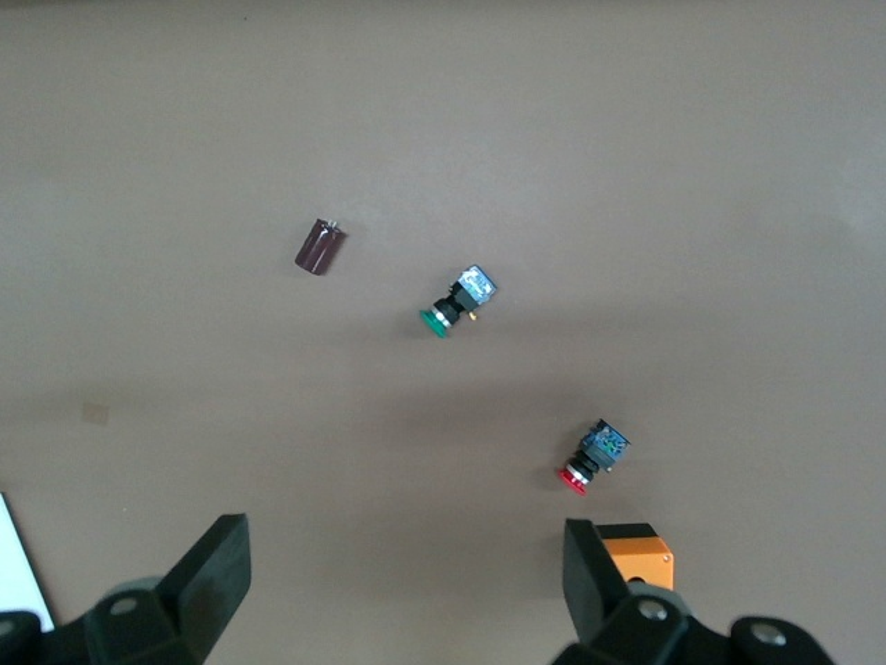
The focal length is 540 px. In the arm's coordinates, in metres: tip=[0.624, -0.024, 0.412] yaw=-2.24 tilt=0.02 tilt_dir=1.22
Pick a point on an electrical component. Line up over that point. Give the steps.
Electrical component: pixel (475, 287)
Going straight down, the gripper lands at: (440, 343)
Gap right in the picture ≈ 0.035 m
Gap up in the picture ≈ 0.060 m
Picture right, in the arm's axes = (cos(yaw), sin(yaw)) = (cos(-2.24), sin(-2.24)) = (-0.620, -0.784)
Picture up, in the arm's axes = (-sin(yaw), cos(yaw)) = (0.784, -0.620)
Move = gap right · picture right + gap up · picture up = 0.035 · (-0.620, -0.784) + 0.060 · (0.784, -0.620) = (0.025, -0.065) m
Target = tip + move = (0.624, -0.024) + (0.025, -0.065) = (0.649, -0.089) m
Distance to move = √(0.025² + (-0.065)²) = 0.070 m
Lined up already (within 0.02 m)? 0.070 ≥ 0.02, so no
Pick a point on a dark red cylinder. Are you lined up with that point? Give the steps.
Dark red cylinder: pixel (324, 241)
Going straight down, the gripper lands at: (440, 343)
Gap right in the picture ≈ -0.114 m
Gap up in the picture ≈ 0.107 m
Picture right, in the arm's axes = (cos(yaw), sin(yaw)) = (cos(-2.24), sin(-2.24)) = (-0.620, -0.784)
Picture up, in the arm's axes = (-sin(yaw), cos(yaw)) = (0.784, -0.620)
Move = gap right · picture right + gap up · picture up = -0.114 · (-0.620, -0.784) + 0.107 · (0.784, -0.620) = (0.155, 0.023) m
Target = tip + move = (0.624, -0.024) + (0.155, 0.023) = (0.779, -0.001) m
Distance to move = √(0.155² + 0.023²) = 0.157 m
Lined up (within 0.02 m)? 0.157 ≥ 0.02, so no
